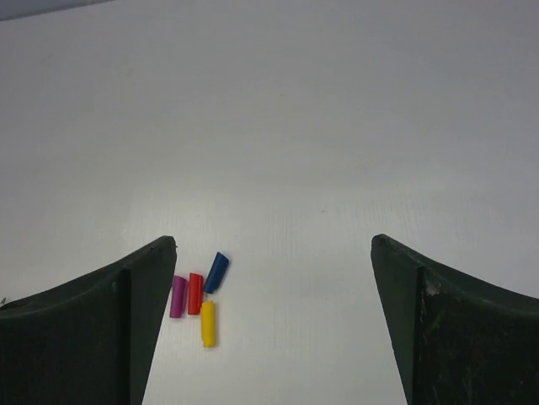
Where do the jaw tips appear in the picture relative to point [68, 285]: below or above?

above

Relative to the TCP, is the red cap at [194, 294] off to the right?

no

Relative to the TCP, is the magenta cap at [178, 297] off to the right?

no

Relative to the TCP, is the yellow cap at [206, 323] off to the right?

no

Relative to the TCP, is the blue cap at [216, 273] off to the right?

no

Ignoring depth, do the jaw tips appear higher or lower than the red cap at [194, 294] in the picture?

higher

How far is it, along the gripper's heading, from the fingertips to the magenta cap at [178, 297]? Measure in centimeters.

5.5

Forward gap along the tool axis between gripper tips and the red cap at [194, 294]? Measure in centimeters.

5.7

